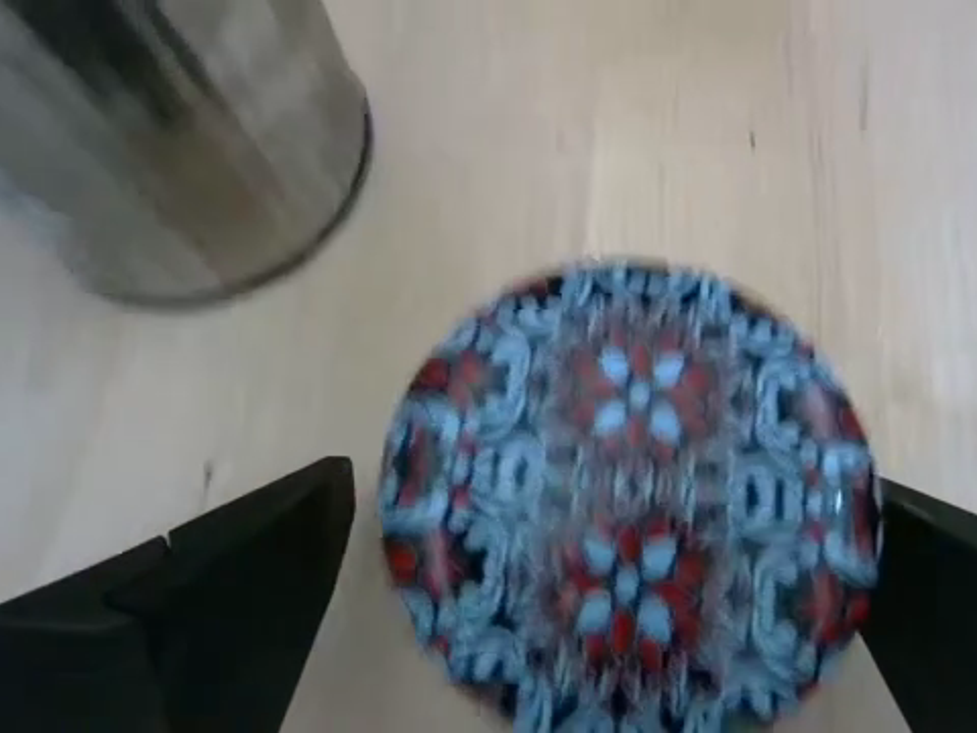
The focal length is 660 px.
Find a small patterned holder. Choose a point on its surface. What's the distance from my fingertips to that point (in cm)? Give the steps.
Where the fingertips would meet: at (580, 489), depth: about 11.0 cm
Small patterned holder: at (631, 499), depth: about 7.8 cm
Forward = object depth - fingertip depth = 7.8 - 11.0 = -3.2 cm
Right of the fingertips: about 0.3 cm
Down from the fingertips: about -0.4 cm
Total distance = sqrt(forward^2 + right^2 + down^2) = sqrt((-3.2)^2 + 0.3^2 + (-0.4)^2) = 3.2 cm
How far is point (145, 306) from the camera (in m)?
0.140
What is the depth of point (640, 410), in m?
0.081
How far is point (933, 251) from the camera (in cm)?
13.2
